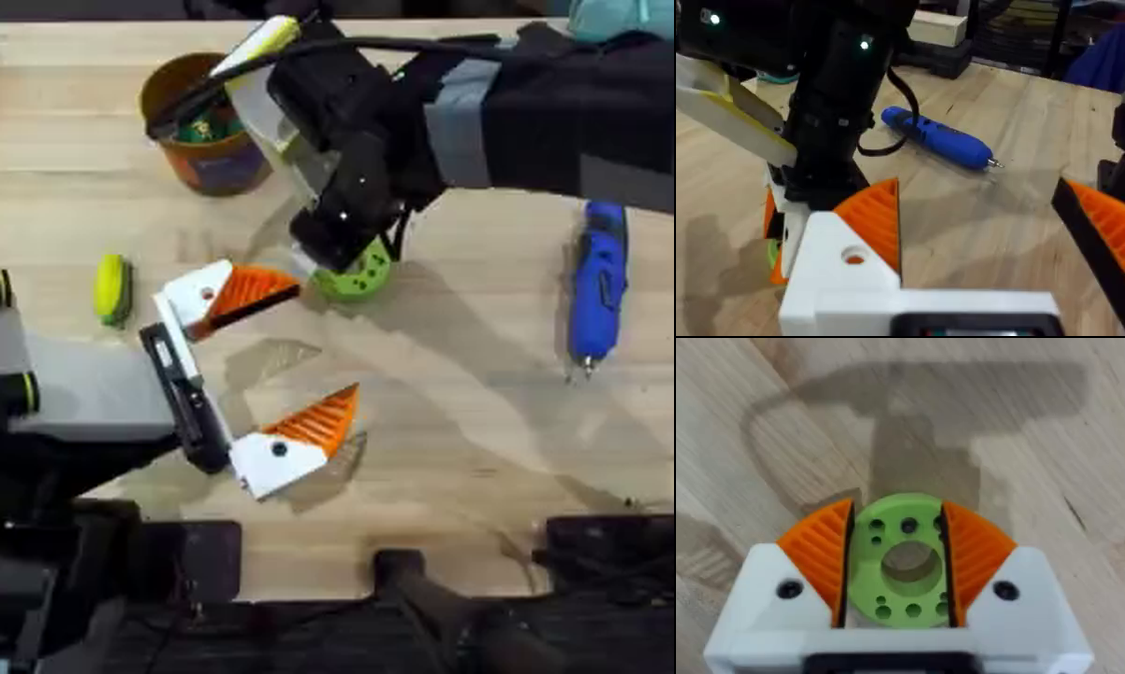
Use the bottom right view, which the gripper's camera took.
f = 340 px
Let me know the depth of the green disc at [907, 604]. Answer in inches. 8.1 inches
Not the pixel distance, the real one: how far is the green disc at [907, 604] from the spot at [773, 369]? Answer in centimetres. 15.8 centimetres
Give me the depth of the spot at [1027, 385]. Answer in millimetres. 200 millimetres
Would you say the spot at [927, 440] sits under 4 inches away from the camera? no
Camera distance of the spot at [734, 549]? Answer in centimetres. 22.1 centimetres
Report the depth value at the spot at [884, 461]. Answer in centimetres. 20.9 centimetres
